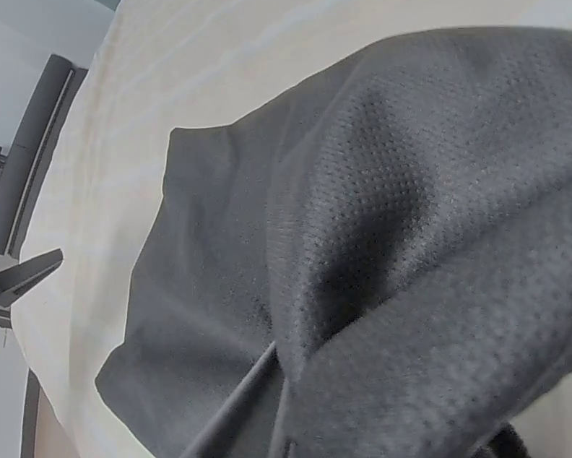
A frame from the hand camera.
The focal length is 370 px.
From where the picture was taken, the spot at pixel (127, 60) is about 57.0 cm away.
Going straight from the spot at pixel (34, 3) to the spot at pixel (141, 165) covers 233.4 cm.
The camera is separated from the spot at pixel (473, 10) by 12.3 cm.
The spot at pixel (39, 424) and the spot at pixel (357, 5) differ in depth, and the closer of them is the spot at pixel (357, 5).
